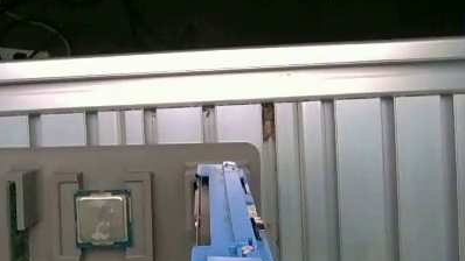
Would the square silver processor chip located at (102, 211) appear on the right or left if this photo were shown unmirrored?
left
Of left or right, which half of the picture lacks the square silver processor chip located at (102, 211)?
right
